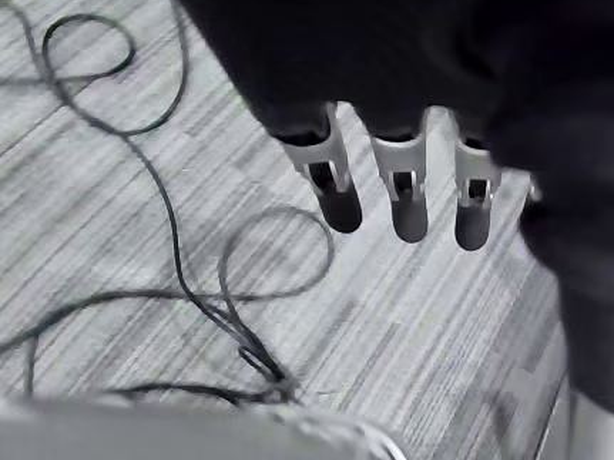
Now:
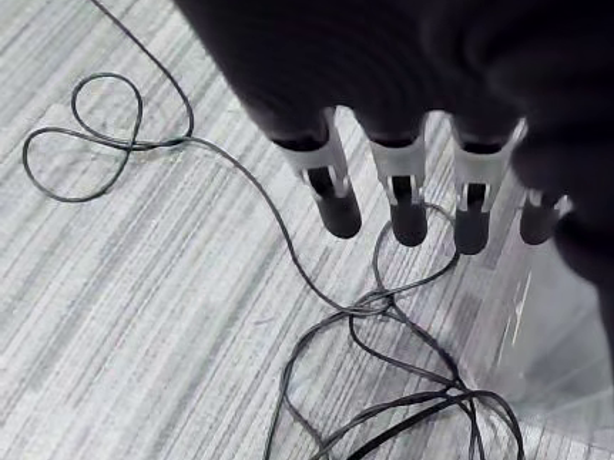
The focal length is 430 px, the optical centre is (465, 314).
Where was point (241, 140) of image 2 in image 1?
hidden
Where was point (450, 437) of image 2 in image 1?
out of view
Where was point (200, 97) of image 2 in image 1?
hidden
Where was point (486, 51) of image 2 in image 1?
on the gripper
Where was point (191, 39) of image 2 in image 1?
hidden
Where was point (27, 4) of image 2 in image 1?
out of view
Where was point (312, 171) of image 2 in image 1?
on the gripper
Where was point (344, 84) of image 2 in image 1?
on the gripper
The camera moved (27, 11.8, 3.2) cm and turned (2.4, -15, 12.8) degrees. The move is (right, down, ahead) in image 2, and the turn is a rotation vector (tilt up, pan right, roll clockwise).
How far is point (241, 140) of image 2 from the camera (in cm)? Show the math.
Same point in image 1: hidden, so can't triangulate
Estimated depth ≈ 67.9 cm
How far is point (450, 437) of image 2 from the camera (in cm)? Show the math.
Same point in image 1: out of view, so can't triangulate
Estimated depth ≈ 56.1 cm
